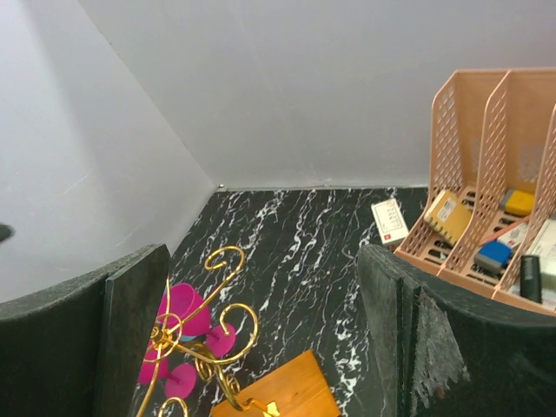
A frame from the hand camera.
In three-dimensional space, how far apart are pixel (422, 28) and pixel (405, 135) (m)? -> About 0.221 m.
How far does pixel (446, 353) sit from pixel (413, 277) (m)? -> About 0.029 m.
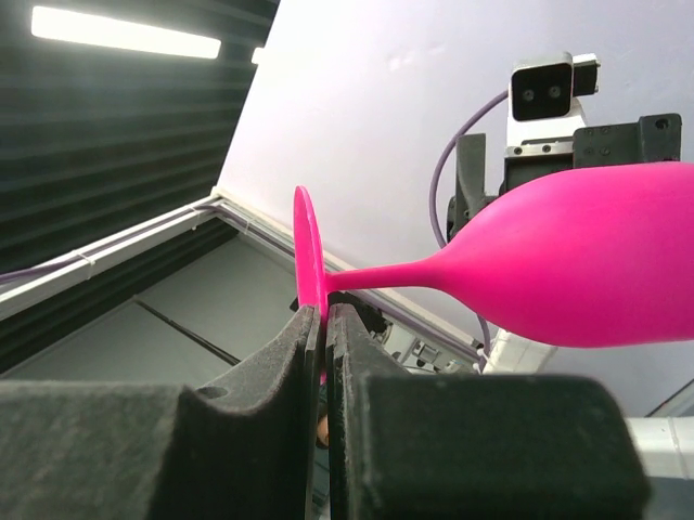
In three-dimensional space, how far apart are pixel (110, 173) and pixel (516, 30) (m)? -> About 2.279 m.
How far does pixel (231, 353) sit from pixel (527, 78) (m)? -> About 3.397 m.
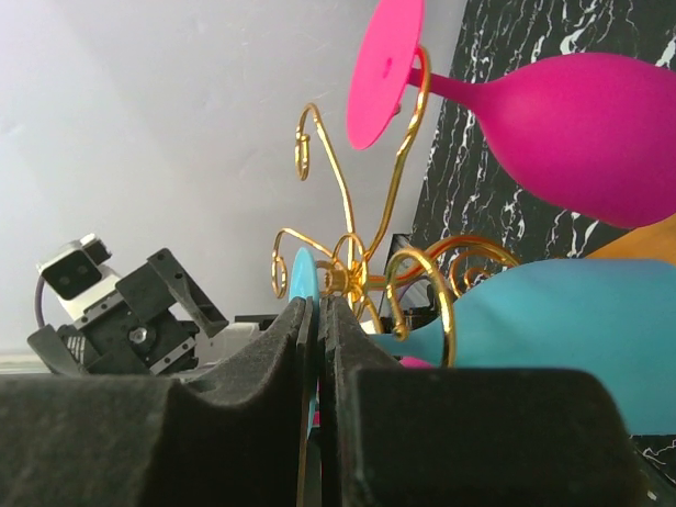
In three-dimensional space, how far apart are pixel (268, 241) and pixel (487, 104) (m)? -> About 0.658 m.
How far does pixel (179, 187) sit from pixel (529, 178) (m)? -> About 0.642 m.
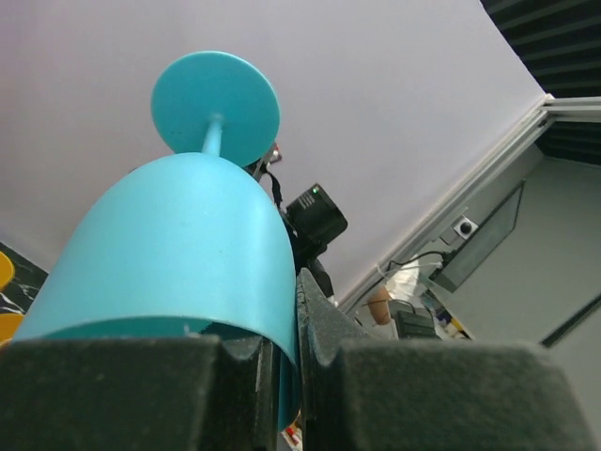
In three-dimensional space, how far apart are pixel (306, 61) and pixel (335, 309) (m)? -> About 0.653 m.
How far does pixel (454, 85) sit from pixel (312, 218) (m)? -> About 0.466 m.
